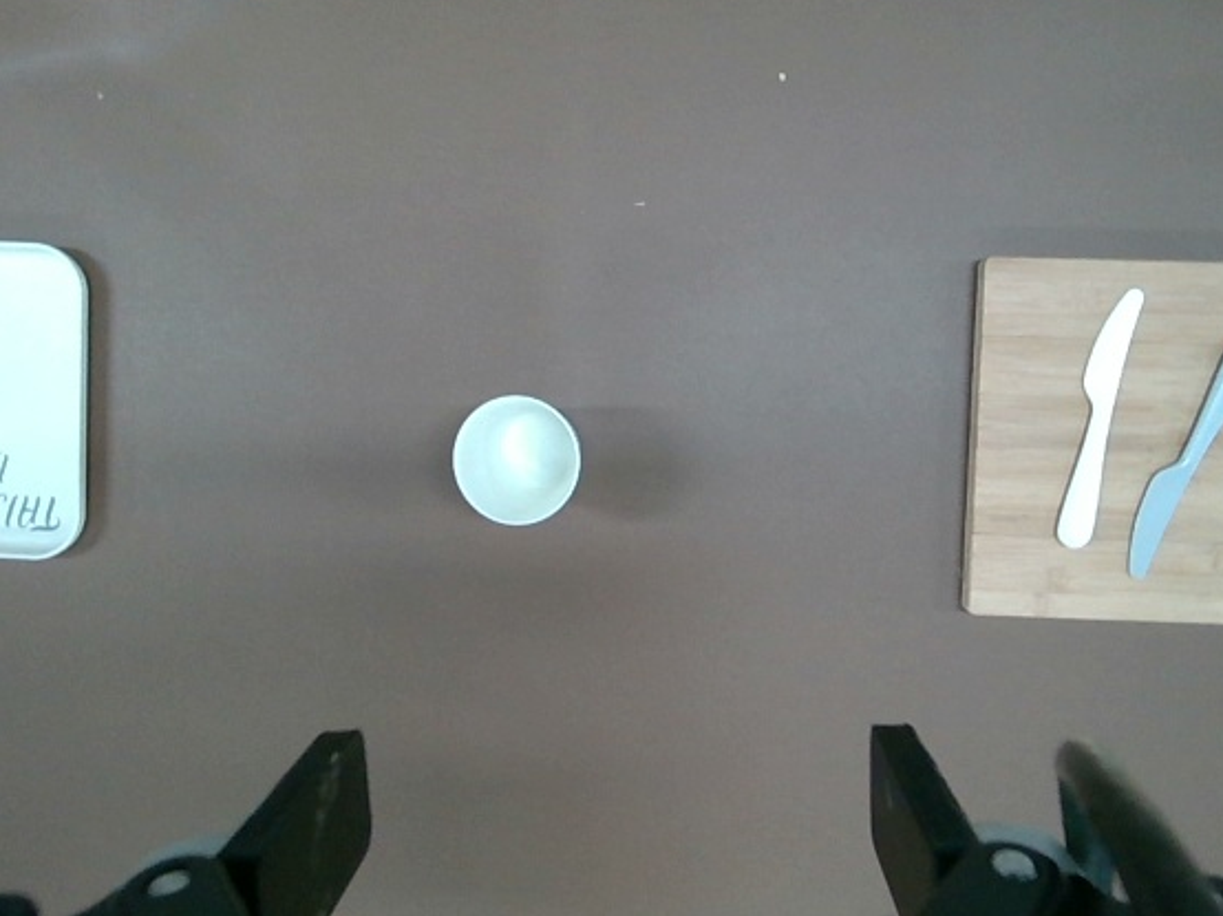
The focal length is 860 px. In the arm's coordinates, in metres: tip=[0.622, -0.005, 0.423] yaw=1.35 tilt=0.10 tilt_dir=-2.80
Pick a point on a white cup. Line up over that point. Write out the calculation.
White cup: pixel (515, 449)
Spot straight below the gripper: (685, 495)
Offset right in the picture ~ -0.116 m
Offset up in the picture ~ 0.034 m
Picture right, in the arm's axes = (cos(yaw), sin(yaw)) = (cos(1.35), sin(1.35)) = (0.219, 0.976)
Picture up, in the arm's axes = (-sin(yaw), cos(yaw)) = (-0.976, 0.219)
Move = offset right * picture right + offset up * picture up = -0.116 * (0.219, 0.976) + 0.034 * (-0.976, 0.219) = (-0.059, -0.106) m
Target = tip + move = (0.622, -0.005) + (-0.059, -0.106) = (0.563, -0.111) m
Length of the move = sqrt((-0.059)**2 + (-0.106)**2) = 0.121 m
Lined up before moving (within 0.02 m)? 0.121 >= 0.02, so no
